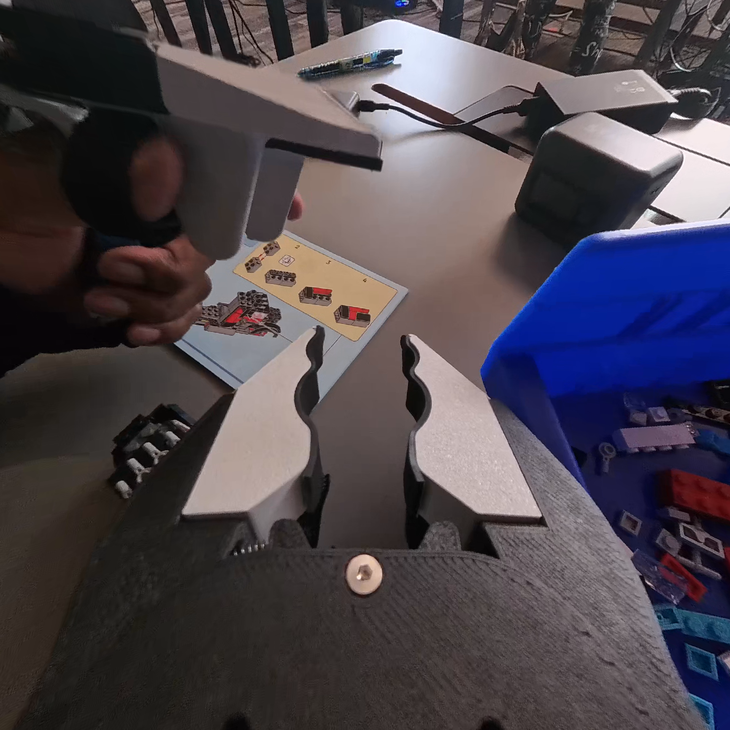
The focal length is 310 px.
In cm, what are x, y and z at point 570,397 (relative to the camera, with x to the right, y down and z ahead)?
(11.6, 1.8, 17.3)

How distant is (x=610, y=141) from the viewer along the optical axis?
18.8cm

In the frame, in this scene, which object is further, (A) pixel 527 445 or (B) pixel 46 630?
(B) pixel 46 630

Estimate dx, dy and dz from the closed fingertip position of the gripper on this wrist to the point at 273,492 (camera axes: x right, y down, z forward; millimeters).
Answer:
(-19, 43, -86)

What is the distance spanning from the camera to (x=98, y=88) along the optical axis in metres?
0.09

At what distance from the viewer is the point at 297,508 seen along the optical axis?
0.07 metres

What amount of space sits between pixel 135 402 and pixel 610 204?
1.047 ft

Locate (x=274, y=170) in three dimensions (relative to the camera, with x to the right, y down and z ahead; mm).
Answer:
(-45, -96, 151)

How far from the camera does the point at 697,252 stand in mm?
97

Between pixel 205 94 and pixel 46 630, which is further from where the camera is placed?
pixel 46 630

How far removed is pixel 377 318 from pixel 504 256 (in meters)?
0.11

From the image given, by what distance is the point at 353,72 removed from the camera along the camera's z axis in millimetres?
397

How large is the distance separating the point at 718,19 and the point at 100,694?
322.5cm

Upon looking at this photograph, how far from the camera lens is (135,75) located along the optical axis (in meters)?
0.08

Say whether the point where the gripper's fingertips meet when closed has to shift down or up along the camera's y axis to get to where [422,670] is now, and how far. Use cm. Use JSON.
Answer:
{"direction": "down", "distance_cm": 5.6}

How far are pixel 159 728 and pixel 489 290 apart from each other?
233mm

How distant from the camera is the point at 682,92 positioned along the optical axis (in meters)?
0.29

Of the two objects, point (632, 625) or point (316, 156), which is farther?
point (316, 156)

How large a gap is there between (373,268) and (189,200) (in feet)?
0.47

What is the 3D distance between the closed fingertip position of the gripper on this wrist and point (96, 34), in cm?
12.2

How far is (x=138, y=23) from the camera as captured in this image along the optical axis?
35.75 inches

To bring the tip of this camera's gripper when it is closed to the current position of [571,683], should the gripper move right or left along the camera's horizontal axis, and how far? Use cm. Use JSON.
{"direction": "right", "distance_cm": 2.9}

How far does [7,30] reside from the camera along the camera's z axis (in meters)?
0.08

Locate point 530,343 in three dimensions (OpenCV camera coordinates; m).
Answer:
(0.071, -0.009, 0.132)

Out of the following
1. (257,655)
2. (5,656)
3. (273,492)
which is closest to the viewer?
(257,655)

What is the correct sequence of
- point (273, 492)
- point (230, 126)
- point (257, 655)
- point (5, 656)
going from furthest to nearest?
point (5, 656) → point (230, 126) → point (273, 492) → point (257, 655)

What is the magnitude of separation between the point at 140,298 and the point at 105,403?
90mm
